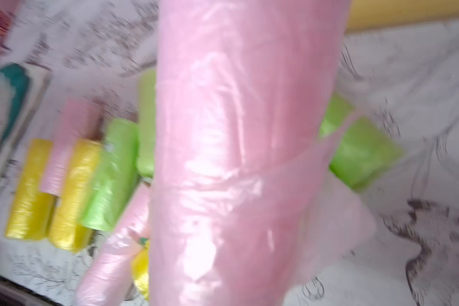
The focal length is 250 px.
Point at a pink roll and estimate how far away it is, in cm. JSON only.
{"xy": [77, 126], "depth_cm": 35.6}
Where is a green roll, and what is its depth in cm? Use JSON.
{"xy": [116, 179], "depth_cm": 30.2}
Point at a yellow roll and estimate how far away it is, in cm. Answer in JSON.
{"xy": [31, 206], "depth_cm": 34.9}
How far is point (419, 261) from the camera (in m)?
0.210
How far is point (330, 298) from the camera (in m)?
0.227
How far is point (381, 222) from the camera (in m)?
0.227
